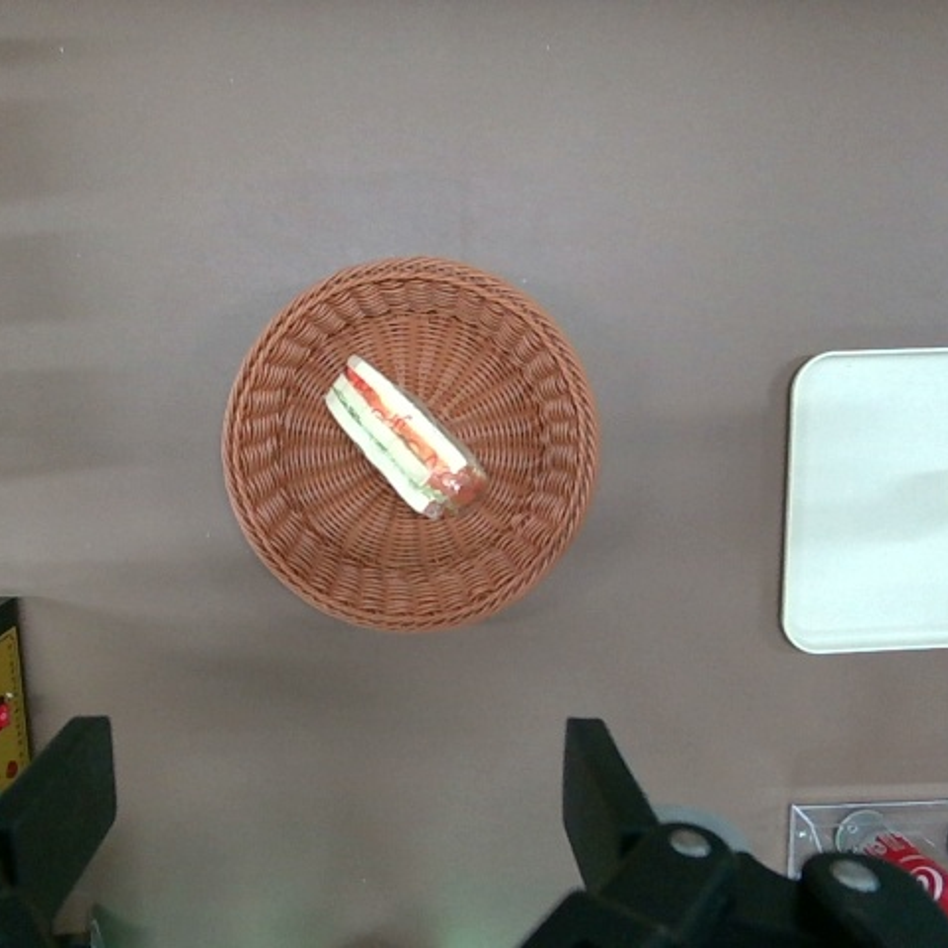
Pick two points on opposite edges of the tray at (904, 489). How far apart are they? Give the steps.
Actual size ~ 25.7 cm
Opposite edges: (904, 350), (904, 648)
Apparent size = 648 - 350 = 298 px
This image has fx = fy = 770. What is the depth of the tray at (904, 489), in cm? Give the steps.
Depth = focal length * actual size / apparent size = 770 * 25.7 / 298 = 66.4 cm
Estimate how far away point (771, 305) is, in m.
0.620
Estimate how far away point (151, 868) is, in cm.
68.0
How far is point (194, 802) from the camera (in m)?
0.672
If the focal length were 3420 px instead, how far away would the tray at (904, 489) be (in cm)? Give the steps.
Depth = focal length * actual size / apparent size = 3420 * 25.7 / 298 = 294.9 cm
